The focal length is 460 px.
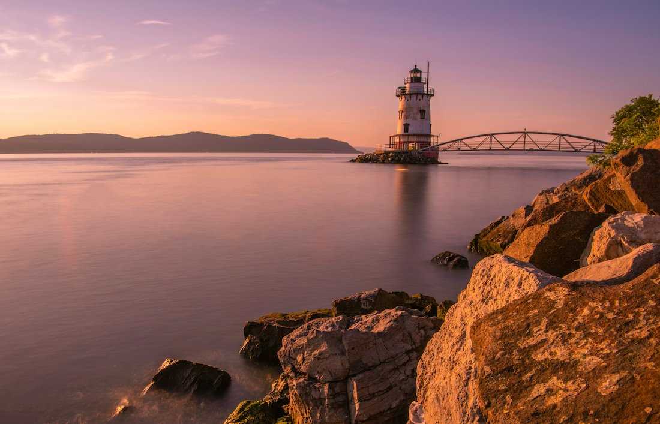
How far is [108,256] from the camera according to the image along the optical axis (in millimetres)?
18266

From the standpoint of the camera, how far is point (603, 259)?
744 centimetres

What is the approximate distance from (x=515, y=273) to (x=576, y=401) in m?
1.88

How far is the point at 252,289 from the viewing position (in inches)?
550

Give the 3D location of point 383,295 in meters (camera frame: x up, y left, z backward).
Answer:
(-1.76, -1.12, -9.72)

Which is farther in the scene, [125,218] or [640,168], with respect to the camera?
[125,218]

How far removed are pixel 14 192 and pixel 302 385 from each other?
166ft

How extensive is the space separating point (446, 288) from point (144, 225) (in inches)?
705

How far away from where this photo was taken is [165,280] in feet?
48.6

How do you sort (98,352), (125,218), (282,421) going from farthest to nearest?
1. (125,218)
2. (98,352)
3. (282,421)

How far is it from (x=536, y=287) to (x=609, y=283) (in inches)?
26.3

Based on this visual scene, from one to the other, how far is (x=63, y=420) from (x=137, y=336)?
10.2ft

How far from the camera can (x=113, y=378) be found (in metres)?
8.78

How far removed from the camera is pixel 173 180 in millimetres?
60875

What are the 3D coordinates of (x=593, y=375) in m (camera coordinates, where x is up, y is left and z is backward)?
(-1.14, -1.85, -3.23)

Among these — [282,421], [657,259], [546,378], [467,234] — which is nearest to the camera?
[546,378]

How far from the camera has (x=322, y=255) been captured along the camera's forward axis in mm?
18406

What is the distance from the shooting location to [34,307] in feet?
41.0

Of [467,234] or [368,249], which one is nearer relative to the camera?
[368,249]

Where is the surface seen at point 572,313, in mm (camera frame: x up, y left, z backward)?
(-824, -1971, -3744)

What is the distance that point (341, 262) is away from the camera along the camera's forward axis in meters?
17.2

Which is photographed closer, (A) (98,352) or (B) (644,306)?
(B) (644,306)

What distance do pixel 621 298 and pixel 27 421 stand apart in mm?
8721
